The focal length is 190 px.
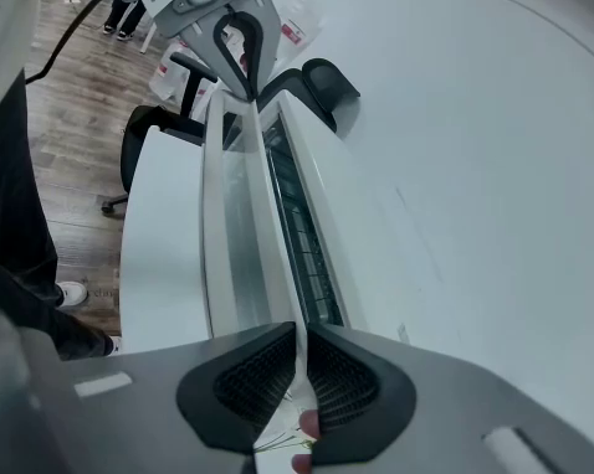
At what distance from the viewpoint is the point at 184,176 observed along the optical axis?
36.4cm

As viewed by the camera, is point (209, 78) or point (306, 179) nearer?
point (306, 179)

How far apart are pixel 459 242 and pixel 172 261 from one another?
673 millimetres

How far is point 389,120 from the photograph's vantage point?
574 mm

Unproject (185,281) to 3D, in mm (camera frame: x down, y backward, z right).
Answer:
(75, -288, -187)

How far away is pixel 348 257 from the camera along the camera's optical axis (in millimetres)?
137

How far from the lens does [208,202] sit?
5.25 inches

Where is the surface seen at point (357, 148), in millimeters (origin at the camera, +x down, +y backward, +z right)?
(-342, -655, 230)

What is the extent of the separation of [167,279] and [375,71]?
103.3 cm

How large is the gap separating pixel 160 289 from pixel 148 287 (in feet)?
0.064

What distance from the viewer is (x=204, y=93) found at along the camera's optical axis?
1.421 m

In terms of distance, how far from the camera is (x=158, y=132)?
1.148ft

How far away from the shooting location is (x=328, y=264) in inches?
5.74

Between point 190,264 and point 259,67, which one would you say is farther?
point 190,264

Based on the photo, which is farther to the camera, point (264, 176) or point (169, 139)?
point (169, 139)

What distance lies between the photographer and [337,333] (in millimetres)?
90

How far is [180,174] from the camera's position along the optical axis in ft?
1.176

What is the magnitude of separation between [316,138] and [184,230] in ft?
0.918

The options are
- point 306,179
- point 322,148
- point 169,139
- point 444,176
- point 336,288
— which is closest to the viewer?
point 336,288

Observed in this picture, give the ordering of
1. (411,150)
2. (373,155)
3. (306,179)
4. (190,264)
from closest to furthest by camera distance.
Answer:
(306,179), (190,264), (411,150), (373,155)

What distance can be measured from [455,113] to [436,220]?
0.373 meters

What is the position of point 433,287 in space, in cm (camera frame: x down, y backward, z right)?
(14.7, -45.1, 38.7)

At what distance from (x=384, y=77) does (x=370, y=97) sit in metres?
0.117
